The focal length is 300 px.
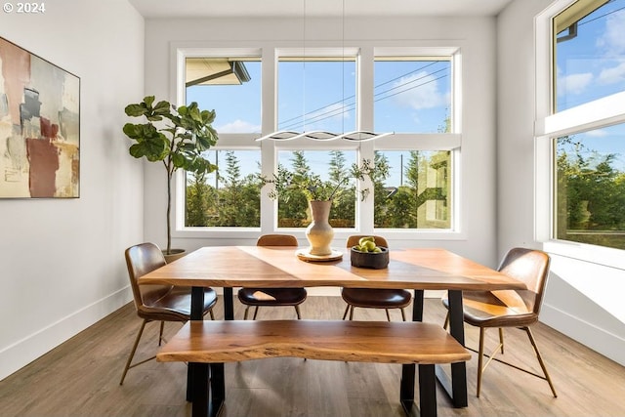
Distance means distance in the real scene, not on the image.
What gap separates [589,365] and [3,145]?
4.38 meters

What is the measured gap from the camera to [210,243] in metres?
3.80

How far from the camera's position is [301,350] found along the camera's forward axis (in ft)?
4.70

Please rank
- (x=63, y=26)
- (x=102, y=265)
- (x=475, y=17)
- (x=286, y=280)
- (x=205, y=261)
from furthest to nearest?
(x=475, y=17) → (x=102, y=265) → (x=63, y=26) → (x=205, y=261) → (x=286, y=280)

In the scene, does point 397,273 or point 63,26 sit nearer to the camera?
point 397,273

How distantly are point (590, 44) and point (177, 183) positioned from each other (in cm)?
450

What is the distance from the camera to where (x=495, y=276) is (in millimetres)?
1673

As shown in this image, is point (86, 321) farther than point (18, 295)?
Yes

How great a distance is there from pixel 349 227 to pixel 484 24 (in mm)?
3027

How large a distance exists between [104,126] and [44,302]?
68.2 inches

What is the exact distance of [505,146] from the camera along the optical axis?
3.54m

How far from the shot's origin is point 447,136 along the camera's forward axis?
148 inches

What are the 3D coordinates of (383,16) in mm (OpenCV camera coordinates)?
(879, -2388, 3713)

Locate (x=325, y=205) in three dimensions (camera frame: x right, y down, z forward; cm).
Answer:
(9, -2, 210)

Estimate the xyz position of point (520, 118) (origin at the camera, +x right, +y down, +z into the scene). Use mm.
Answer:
(2275, -980, 3264)

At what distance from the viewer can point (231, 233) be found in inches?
149

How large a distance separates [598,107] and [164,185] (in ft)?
14.6

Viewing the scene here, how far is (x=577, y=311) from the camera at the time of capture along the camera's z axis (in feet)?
8.57

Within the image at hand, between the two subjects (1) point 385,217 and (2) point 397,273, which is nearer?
(2) point 397,273

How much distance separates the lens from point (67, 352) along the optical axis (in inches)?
92.1

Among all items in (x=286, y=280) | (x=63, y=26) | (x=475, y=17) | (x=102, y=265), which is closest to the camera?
(x=286, y=280)

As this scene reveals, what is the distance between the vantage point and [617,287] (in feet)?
7.53

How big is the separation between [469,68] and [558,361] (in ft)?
10.7
